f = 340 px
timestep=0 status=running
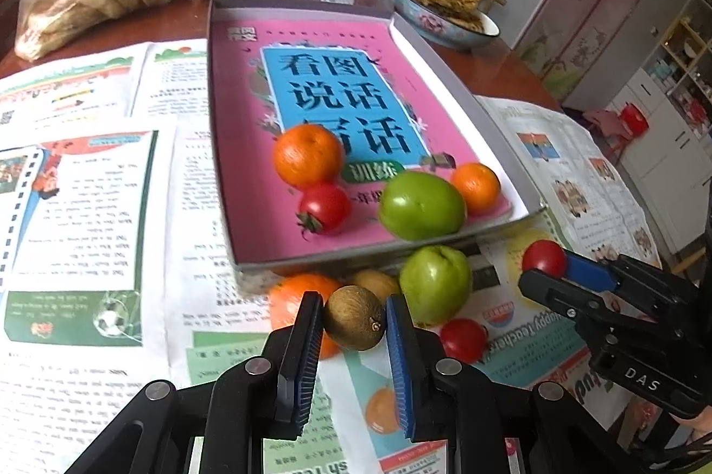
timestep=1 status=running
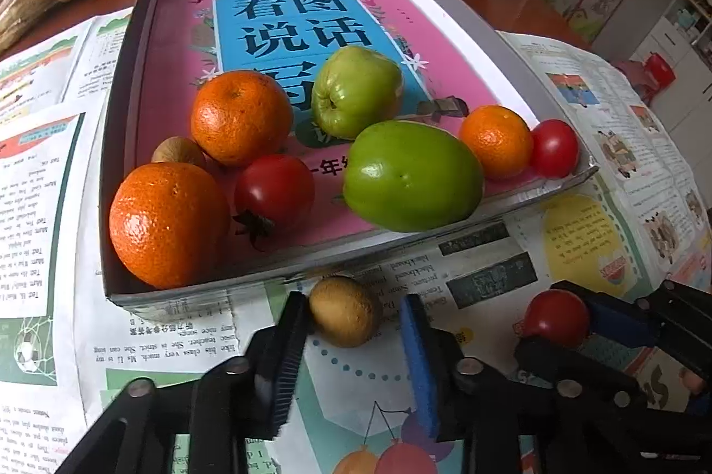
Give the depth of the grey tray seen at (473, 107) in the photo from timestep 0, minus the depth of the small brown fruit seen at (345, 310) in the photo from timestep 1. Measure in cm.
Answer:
17.7 cm
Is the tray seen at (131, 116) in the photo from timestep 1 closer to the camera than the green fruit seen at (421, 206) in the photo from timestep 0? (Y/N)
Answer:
Y
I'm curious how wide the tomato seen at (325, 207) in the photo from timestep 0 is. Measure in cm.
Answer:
3.0 cm
